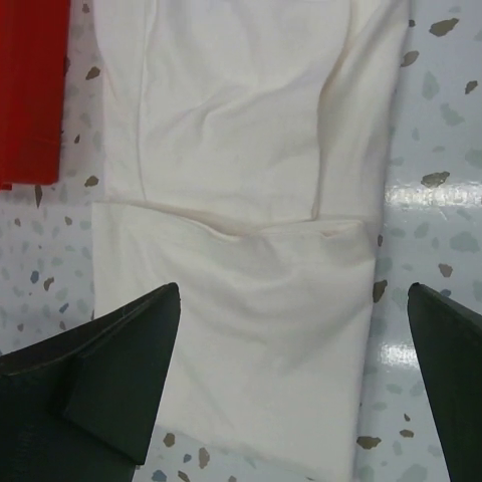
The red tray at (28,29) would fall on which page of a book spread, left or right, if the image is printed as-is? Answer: left
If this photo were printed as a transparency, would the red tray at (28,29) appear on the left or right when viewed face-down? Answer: right
